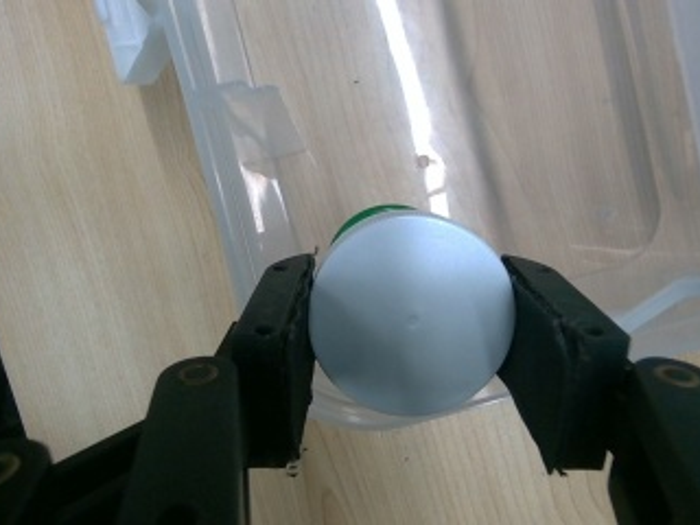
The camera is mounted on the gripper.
* **width (the white cap at pixel (412, 294)):** 38 mm.
* **the white cap at pixel (412, 294) camera range:** 86 mm.
